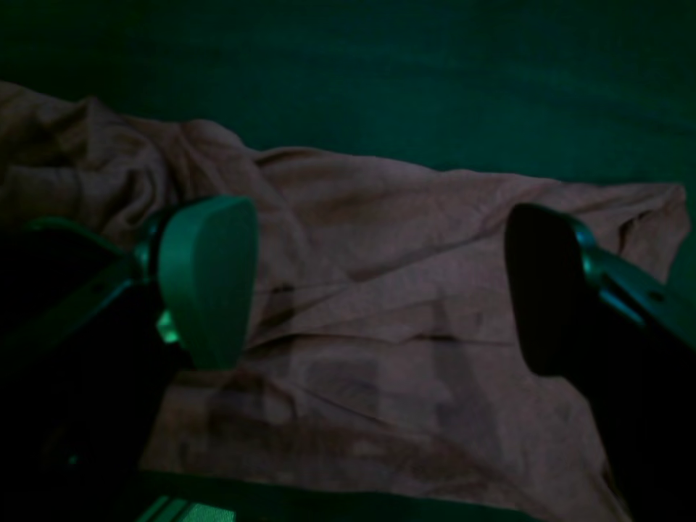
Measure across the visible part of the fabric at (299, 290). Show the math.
Physical size ~ 19.3 cm
Opposite edges: (270, 483), (320, 151)
Apparent size = sqrt((320 - 270)**2 + (483 - 151)**2) = 336 px
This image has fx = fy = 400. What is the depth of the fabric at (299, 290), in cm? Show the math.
Depth = focal length * physical size / apparent size = 400 * 19.3 / 336 = 23.0 cm
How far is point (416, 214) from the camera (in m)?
0.230
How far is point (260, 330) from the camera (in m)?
0.226
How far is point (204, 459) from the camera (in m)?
0.224
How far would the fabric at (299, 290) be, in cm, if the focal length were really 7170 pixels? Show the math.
Depth = focal length * physical size / apparent size = 7170 * 19.3 / 336 = 411.8 cm
